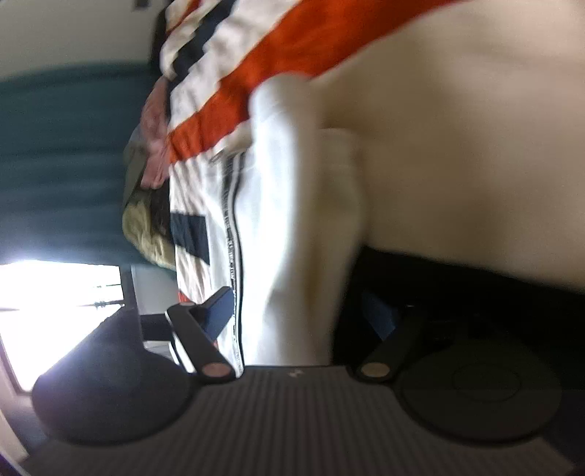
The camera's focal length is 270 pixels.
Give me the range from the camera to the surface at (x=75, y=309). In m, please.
That's 1.434 metres.
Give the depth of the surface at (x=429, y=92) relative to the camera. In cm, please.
Approximately 10.0 centimetres.
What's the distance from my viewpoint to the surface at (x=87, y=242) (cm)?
It's roughly 133.3 centimetres from the lens.
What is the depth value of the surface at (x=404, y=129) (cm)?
It's roughly 11.7 centimetres from the lens.
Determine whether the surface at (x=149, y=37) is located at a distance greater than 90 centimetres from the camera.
yep
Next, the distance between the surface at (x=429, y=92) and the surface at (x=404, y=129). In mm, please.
Straight line: 23 millimetres.
